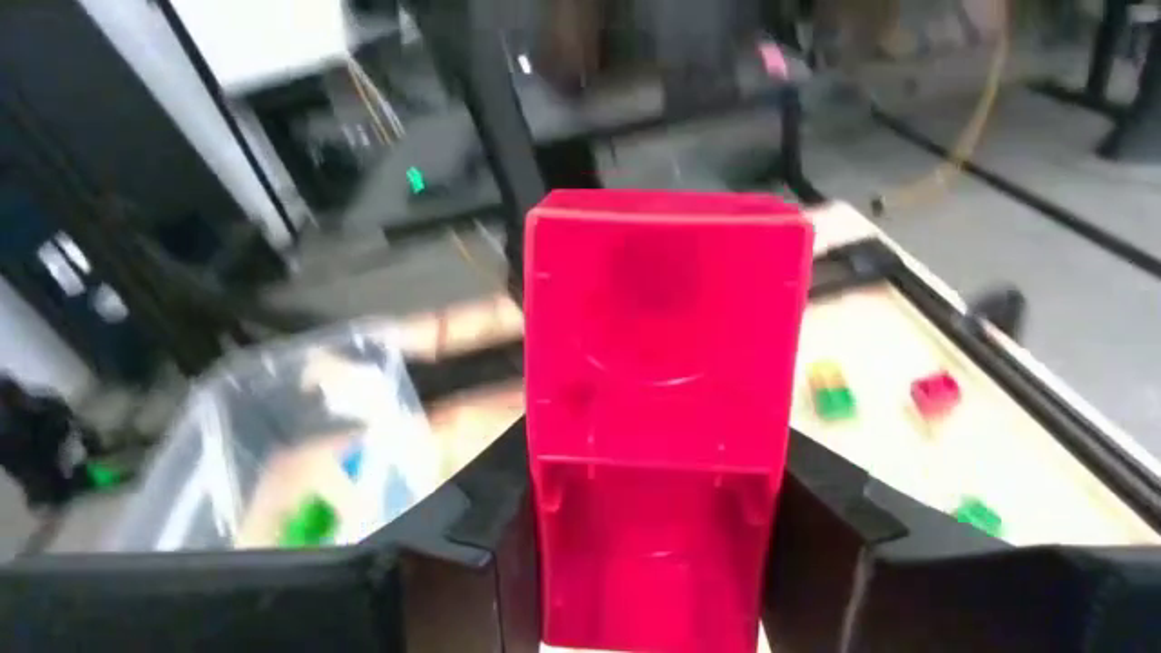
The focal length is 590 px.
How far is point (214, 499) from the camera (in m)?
0.542
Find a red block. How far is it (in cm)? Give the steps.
Position in the image: (666, 272)
Edge pixels: (528, 417), (787, 425)
Span in the image = √((787 − 528)² + (425 − 417)²) = 259 px
Physical span ≈ 3.3 cm
Depth = focal length × physical span ÷ span in the image = 590 × 3.3 ÷ 259 = 7.5 cm
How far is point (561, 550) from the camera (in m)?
0.081
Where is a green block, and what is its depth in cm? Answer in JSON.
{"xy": [837, 398], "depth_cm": 52.8}
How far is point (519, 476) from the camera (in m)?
0.076
